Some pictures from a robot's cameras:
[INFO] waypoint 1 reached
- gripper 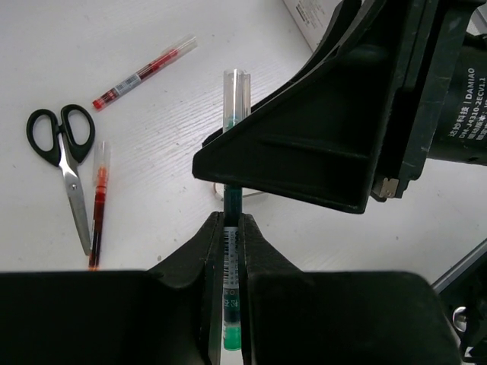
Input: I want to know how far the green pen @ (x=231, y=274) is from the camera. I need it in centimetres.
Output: 12.8 centimetres
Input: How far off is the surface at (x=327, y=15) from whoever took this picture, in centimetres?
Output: 33.5 centimetres
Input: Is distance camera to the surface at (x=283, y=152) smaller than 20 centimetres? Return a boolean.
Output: True
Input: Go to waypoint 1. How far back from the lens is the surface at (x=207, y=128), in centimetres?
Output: 34.5 centimetres
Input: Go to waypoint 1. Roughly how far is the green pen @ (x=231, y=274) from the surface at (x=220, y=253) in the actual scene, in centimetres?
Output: 2.4 centimetres
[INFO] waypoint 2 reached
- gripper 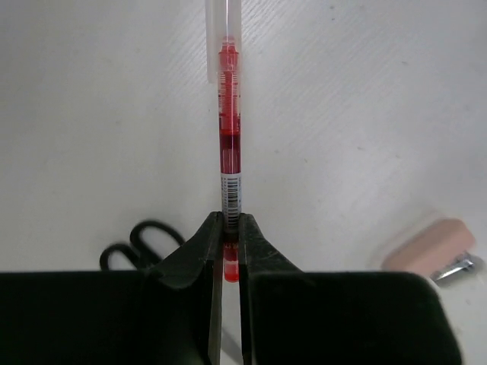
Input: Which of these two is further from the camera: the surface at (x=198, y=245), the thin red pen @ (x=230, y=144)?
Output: The thin red pen @ (x=230, y=144)
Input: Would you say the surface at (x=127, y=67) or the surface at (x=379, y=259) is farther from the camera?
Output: The surface at (x=379, y=259)
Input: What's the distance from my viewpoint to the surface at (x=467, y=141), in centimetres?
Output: 20.2 centimetres
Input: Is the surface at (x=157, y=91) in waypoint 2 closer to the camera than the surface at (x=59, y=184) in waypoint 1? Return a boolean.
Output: True
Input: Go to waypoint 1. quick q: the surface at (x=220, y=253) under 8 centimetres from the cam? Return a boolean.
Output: False
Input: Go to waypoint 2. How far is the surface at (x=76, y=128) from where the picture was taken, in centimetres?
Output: 19.6 centimetres
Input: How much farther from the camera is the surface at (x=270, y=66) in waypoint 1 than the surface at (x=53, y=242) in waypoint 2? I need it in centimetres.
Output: 15.9 centimetres
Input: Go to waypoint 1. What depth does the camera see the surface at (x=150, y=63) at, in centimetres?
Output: 33.8 centimetres
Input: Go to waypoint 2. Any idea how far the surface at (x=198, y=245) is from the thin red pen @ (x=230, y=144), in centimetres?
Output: 5.2 centimetres
